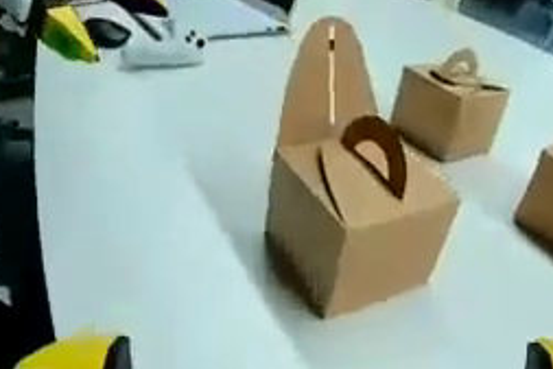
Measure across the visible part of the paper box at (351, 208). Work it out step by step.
Actual size ≈ 16.0 cm
Endpoints: (284, 99), (403, 291)
Size in the image = √((403 - 284)² + (291 - 99)²) = 226 px
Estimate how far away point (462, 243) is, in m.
0.386
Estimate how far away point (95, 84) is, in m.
0.543
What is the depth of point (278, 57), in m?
0.728
